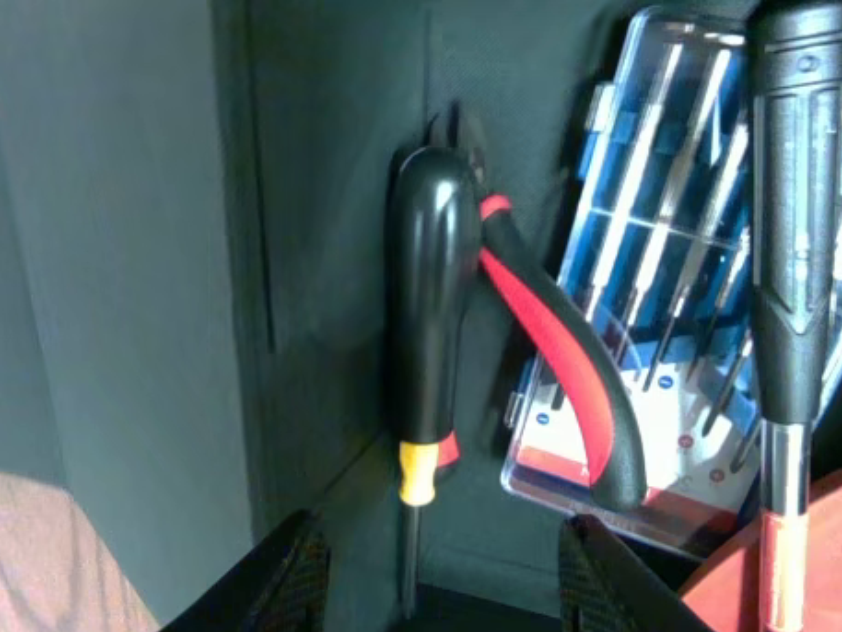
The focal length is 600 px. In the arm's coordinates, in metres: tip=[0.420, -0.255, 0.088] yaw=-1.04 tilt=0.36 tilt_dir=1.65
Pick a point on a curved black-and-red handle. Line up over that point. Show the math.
Curved black-and-red handle: pixel (559, 330)
Spot straight below the gripper: (542, 361)
Offset right in the picture ≈ 0.009 m
Offset up in the picture ≈ 0.020 m
Picture right, in the arm's axes = (cos(yaw), sin(yaw)) = (cos(-1.04), sin(-1.04)) = (0.506, -0.862)
Picture up, in the arm's axes = (-sin(yaw), cos(yaw)) = (0.862, 0.506)
Move = offset right * picture right + offset up * picture up = 0.009 * (0.506, -0.862) + 0.020 * (0.862, 0.506) = (0.022, 0.002) m
Goal = tip + move = (0.420, -0.255) + (0.022, 0.002) = (0.442, -0.253) m
Length of the move = sqrt(0.022^2 + 0.002^2) = 0.022 m
Lined up to begin with (within 0.02 m)? 0.022 >= 0.02, so no
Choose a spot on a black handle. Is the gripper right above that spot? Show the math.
Black handle: pixel (432, 233)
Spot straight below the gripper: (542, 361)
Offset right in the picture ≈ -0.022 m
Offset up in the picture ≈ 0.041 m
Picture right, in the arm's axes = (cos(yaw), sin(yaw)) = (cos(-1.04), sin(-1.04)) = (0.506, -0.862)
Picture up, in the arm's axes = (-sin(yaw), cos(yaw)) = (0.862, 0.506)
Move = offset right * picture right + offset up * picture up = -0.022 * (0.506, -0.862) + 0.041 * (0.862, 0.506) = (0.024, 0.040) m
Goal = tip + move = (0.420, -0.255) + (0.024, 0.040) = (0.444, -0.215) m
Length of the move = sqrt(0.024^2 + 0.040^2) = 0.047 m
Lined up (within 0.02 m)? 0.047 >= 0.02, so no
